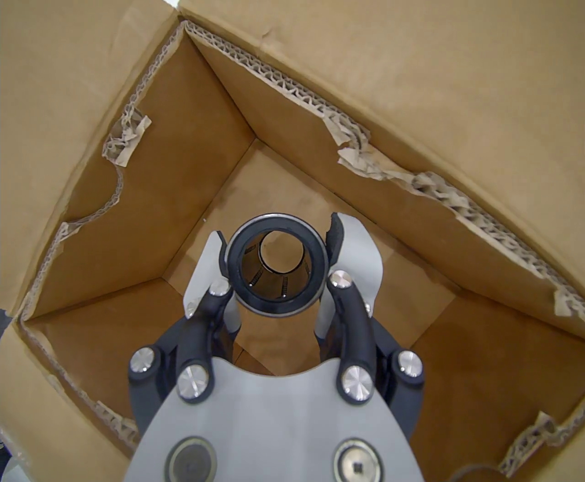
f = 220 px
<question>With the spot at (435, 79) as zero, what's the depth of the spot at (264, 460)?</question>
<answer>Just about -3.5 cm.</answer>
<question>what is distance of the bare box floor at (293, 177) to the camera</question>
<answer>It's 25.2 cm away.</answer>
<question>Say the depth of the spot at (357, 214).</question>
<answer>Looks like 24.2 cm.</answer>
